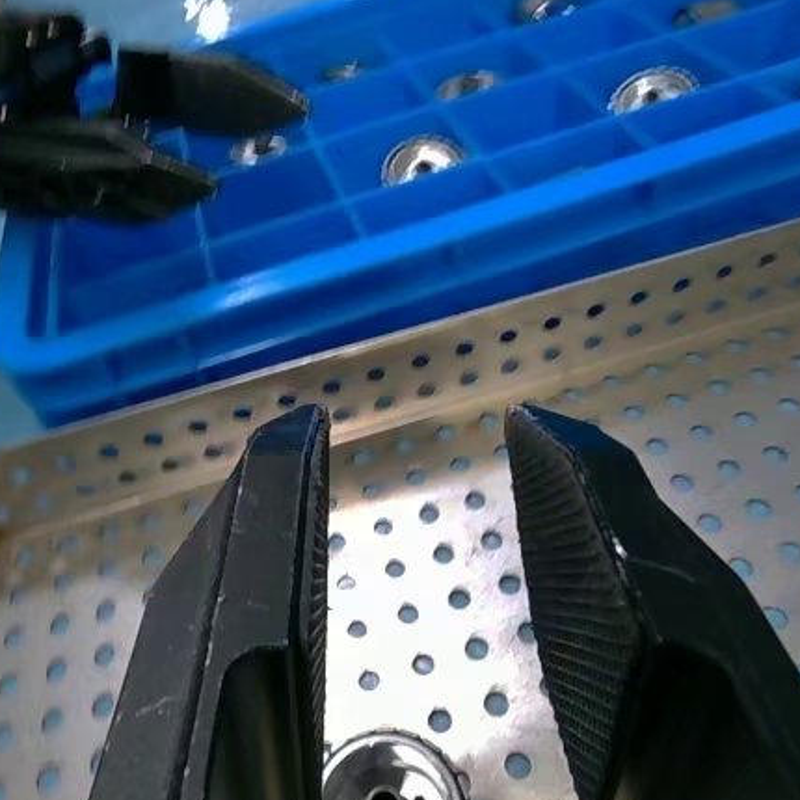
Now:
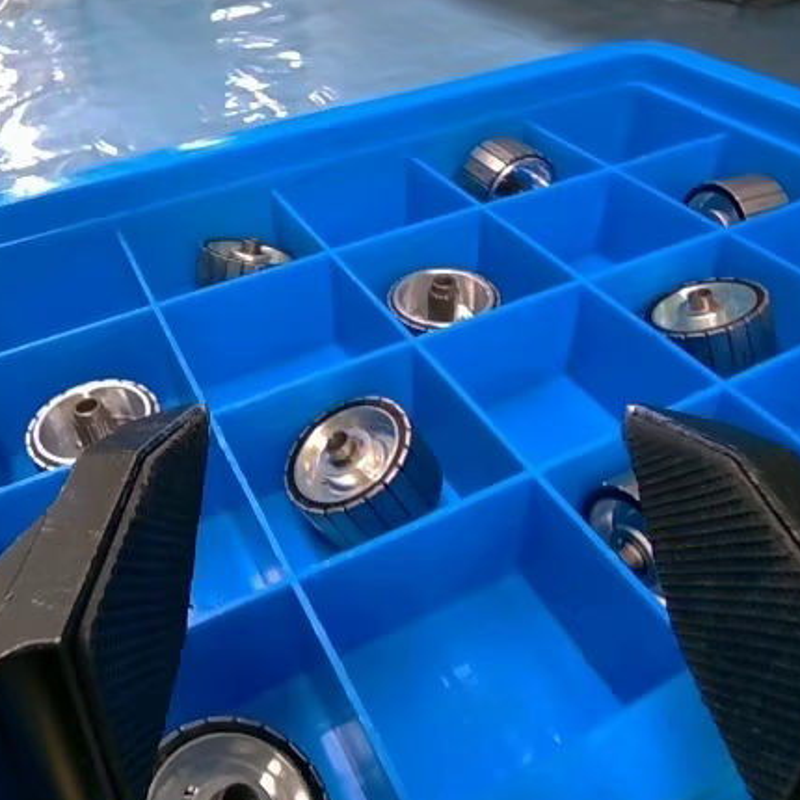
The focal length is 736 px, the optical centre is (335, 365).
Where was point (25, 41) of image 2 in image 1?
out of view
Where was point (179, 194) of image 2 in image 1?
[313, 30]
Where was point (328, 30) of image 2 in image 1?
out of view
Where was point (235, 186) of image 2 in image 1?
[349, 25]
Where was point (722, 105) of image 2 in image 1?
out of view
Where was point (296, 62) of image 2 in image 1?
out of view
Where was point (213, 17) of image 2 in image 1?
out of view
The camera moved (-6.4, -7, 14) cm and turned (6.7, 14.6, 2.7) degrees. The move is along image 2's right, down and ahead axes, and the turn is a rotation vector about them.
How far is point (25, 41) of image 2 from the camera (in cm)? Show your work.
Same point in image 1: out of view, so can't triangulate
Estimated depth ≈ 54.9 cm
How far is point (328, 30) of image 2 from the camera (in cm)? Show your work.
Same point in image 1: out of view, so can't triangulate
Estimated depth ≈ 52.5 cm
